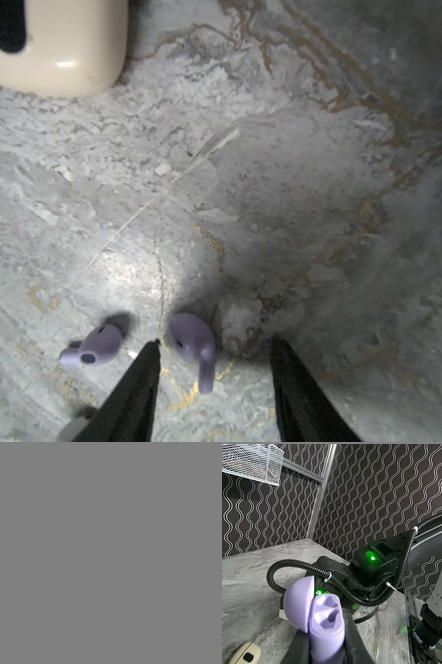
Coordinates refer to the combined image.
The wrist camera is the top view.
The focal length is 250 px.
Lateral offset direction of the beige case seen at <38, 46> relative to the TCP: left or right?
Left.
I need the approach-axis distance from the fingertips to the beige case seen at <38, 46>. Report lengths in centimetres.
About 2.1 centimetres.
